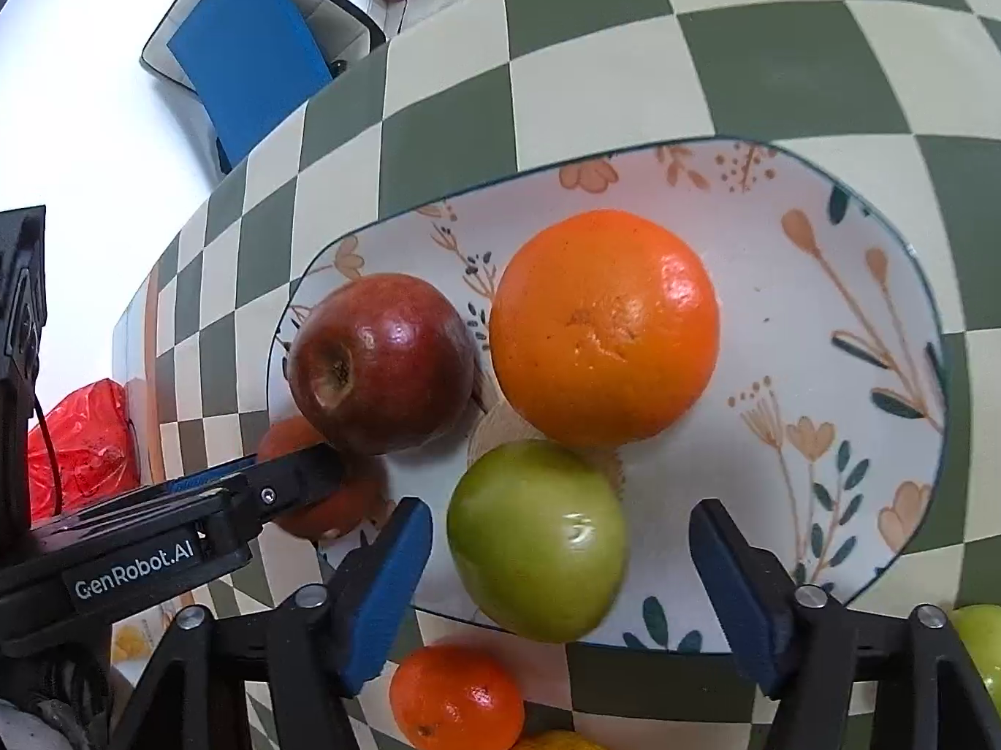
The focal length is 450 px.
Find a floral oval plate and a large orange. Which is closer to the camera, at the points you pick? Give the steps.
Floral oval plate: pixel (818, 330), depth: about 12.0 cm
Large orange: pixel (606, 323), depth: about 9.9 cm
Compare the depths: 9.9 < 12.0
Closer: large orange
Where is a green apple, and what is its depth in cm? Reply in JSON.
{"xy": [537, 542], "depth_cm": 10.6}
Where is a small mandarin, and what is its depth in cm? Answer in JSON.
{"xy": [457, 707], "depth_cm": 14.2}
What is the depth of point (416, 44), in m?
0.194
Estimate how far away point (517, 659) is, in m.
0.176
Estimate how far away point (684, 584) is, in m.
0.133
